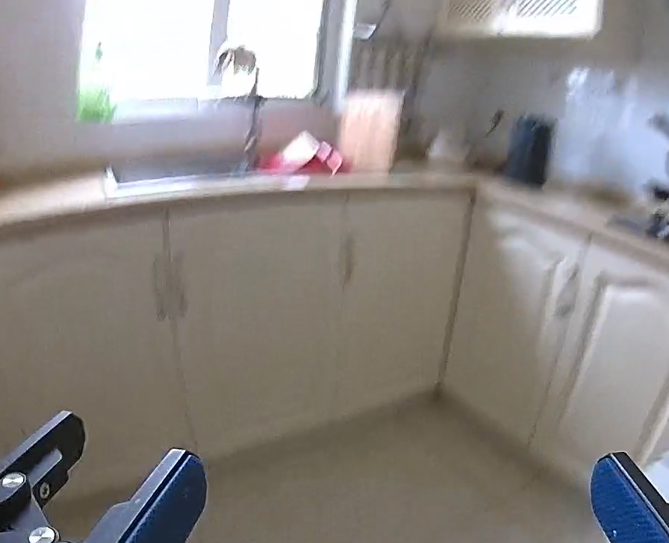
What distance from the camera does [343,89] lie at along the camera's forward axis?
1.61 metres

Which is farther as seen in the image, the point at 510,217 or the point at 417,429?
the point at 417,429

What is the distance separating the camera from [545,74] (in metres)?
1.56

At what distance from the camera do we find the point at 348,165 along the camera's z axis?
1.32 m

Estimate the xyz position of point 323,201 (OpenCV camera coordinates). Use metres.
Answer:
(-0.026, -0.160, 1.042)

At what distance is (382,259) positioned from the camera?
1187mm

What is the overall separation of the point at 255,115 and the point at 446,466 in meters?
1.17

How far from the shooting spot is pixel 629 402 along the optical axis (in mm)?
891

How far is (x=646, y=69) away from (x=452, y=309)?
3.561ft

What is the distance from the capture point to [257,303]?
104.2cm

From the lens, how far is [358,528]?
977mm

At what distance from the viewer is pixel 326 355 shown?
3.937ft

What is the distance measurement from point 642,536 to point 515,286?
3.918 ft

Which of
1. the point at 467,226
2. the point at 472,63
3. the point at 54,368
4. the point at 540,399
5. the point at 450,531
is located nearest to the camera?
the point at 54,368

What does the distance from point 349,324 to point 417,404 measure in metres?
0.47

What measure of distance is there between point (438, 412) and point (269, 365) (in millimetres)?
640

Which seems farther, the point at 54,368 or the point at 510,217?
the point at 510,217

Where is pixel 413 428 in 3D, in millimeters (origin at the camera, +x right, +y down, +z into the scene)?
(238, 483, 1352)

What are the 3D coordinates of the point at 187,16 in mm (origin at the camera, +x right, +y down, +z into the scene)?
(-518, -869, 1338)

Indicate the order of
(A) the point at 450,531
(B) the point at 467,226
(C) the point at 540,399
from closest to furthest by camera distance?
(A) the point at 450,531 < (C) the point at 540,399 < (B) the point at 467,226

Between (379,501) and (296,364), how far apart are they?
0.41m

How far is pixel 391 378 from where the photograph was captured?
1.35 metres

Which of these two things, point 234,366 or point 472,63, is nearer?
point 234,366
